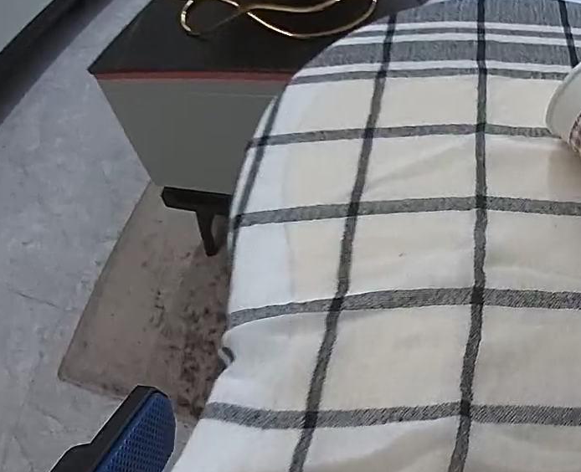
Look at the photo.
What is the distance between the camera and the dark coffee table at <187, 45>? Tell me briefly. The depth is 544 millimetres.
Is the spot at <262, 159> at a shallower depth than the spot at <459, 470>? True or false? false
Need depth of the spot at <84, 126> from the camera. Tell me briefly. Roughly 1208 millimetres.
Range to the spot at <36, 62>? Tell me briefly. About 1464 millimetres.
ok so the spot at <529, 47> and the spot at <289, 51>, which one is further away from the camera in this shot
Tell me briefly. The spot at <289, 51>, it's more distant.
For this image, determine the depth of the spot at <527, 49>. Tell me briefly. That's 297 millimetres.
